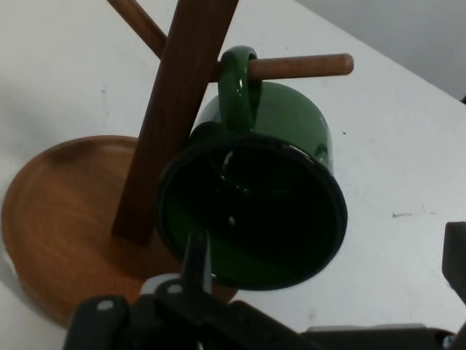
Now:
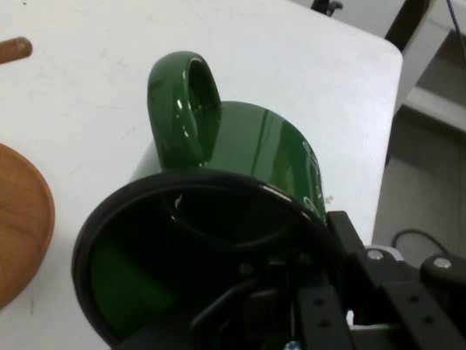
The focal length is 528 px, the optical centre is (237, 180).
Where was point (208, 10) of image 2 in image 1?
[373, 86]
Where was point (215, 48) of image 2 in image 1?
[381, 121]
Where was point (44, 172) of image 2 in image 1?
hidden
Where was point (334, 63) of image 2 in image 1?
out of view
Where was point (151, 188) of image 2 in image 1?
moved
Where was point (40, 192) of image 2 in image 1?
hidden
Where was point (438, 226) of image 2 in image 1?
out of view
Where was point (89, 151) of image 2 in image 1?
hidden
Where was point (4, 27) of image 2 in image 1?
hidden
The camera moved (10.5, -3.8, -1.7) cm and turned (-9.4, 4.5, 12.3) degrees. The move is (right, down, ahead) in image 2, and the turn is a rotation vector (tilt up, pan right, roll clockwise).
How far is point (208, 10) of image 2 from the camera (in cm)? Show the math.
In image 1: (373, 86)
Lens distortion: small
Without the rotation = (373, 86) rotated by (9.4, -4.5, -12.3) degrees = (302, -28)
Parallax in x = 302 - 208 = 94 px
Pixels from centre = 302 - 237 = 65 px
Depth = (focal length * move right - pixels from centre * move ahead) / parallax = (528 * 10.5 - 65 * (-1.7)) / 94 = (5544 - (-110.5)) / 94 = 5654.5 / 94 = 60.2 cm
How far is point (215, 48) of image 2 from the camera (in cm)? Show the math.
In image 1: (381, 121)
Lens distortion: small
Without the rotation = (381, 121) rotated by (9.4, -4.5, -12.3) degrees = (316, 7)
Parallax in x = 316 - 215 = 101 px
Pixels from centre = 316 - 237 = 79 px
Depth = (focal length * move right - pixels from centre * move ahead) / parallax = (528 * 10.5 - 79 * (-1.7)) / 101 = (5544 - (-134.3)) / 101 = 5678.3 / 101 = 56.2 cm
